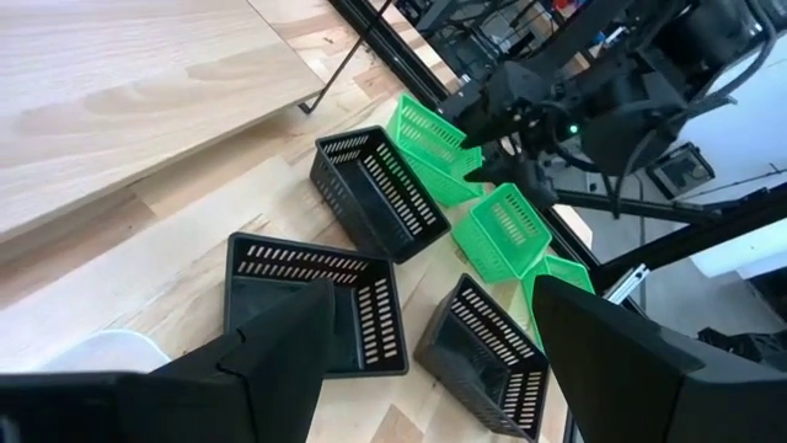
### Sideways move to line up with the black slotted basket located at (476, 351), please. (Unit: millimetres) Roughly is fine.
Right 86 millimetres

### Suppose you drive the end effector forward by 100 millimetres. Would you still come up short of the black slotted basket located at (476, 351)? Return a boolean.
True

